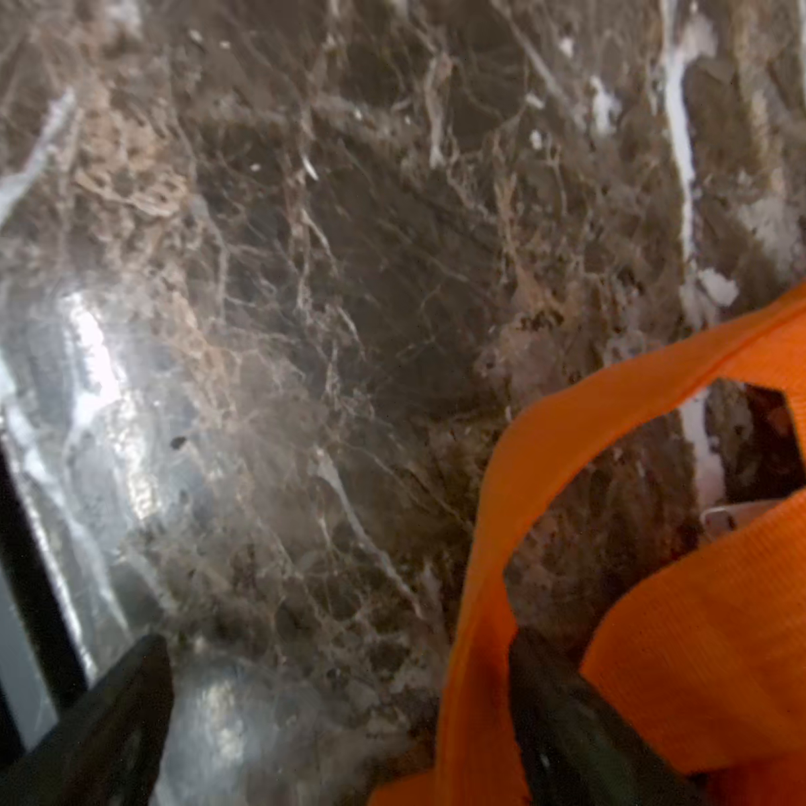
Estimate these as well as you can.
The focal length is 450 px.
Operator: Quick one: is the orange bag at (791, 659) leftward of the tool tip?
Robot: No.
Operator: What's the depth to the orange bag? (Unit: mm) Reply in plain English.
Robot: The depth is 100 millimetres.
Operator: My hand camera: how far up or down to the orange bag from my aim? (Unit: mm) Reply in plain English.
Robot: It's 5 millimetres down.
